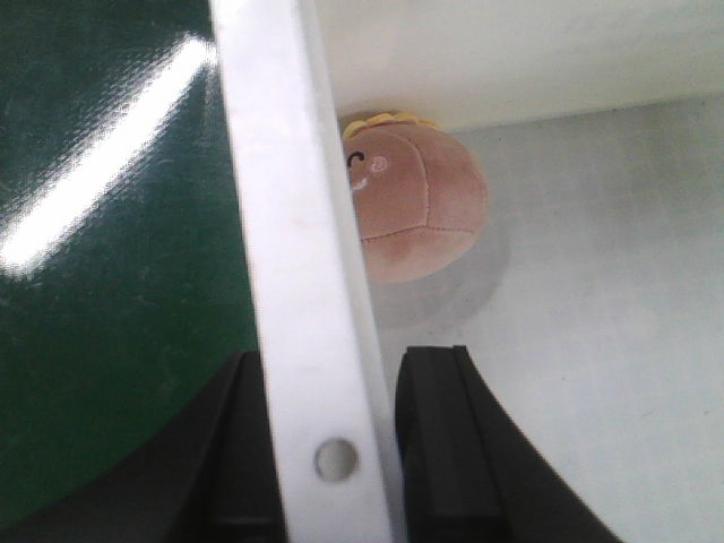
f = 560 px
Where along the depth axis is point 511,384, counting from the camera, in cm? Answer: 30.0
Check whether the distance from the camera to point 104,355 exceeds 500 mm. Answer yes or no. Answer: No.
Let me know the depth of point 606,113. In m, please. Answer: 0.343
